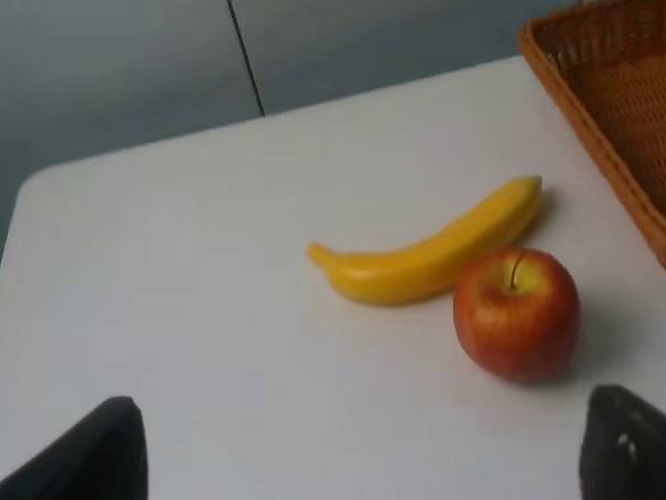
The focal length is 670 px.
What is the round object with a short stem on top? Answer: It is an apple.
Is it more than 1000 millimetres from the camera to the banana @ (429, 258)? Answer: no
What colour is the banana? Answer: Yellow
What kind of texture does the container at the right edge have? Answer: It has a woven, wicker-like texture.
